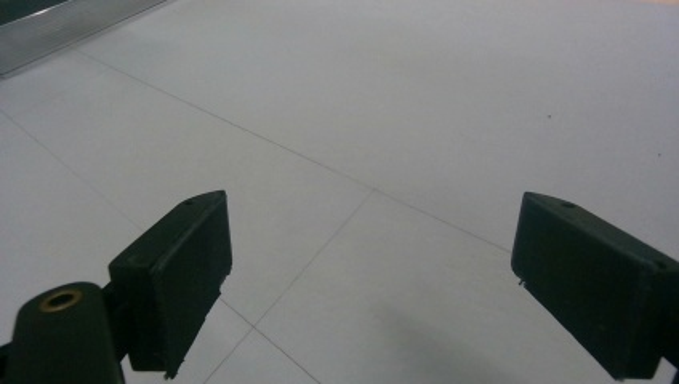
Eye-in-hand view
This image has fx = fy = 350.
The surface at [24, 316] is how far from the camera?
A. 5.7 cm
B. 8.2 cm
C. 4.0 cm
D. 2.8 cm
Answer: A
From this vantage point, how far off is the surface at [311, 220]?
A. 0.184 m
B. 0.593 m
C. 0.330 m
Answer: A
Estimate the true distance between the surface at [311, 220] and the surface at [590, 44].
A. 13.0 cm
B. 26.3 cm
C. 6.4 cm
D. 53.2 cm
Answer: B
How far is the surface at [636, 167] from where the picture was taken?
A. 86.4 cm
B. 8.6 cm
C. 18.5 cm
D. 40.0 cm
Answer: C
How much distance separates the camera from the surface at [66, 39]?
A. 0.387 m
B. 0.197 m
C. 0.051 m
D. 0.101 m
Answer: A
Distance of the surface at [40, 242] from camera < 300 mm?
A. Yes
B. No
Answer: A
